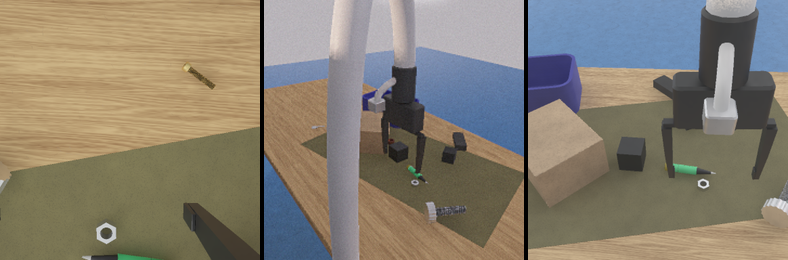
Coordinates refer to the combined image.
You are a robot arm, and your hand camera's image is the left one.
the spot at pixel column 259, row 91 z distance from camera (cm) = 26.4
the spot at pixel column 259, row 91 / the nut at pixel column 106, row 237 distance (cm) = 21.3
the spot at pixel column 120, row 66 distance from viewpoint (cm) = 25.4
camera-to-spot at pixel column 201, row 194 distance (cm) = 27.0
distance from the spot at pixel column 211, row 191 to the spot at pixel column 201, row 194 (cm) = 1.1
